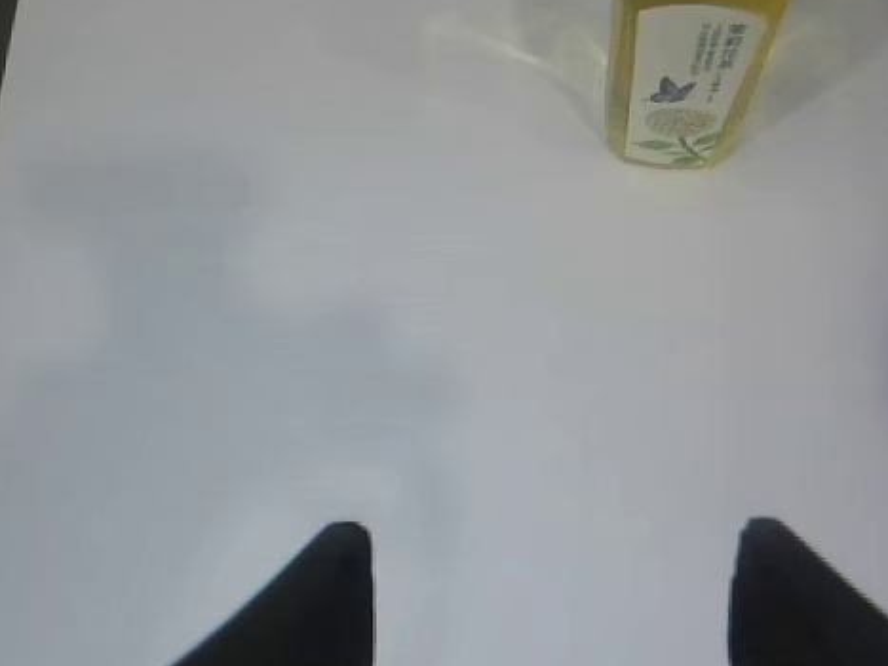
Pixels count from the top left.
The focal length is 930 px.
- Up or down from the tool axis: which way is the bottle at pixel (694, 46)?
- Up
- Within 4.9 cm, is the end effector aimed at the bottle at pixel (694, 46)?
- No
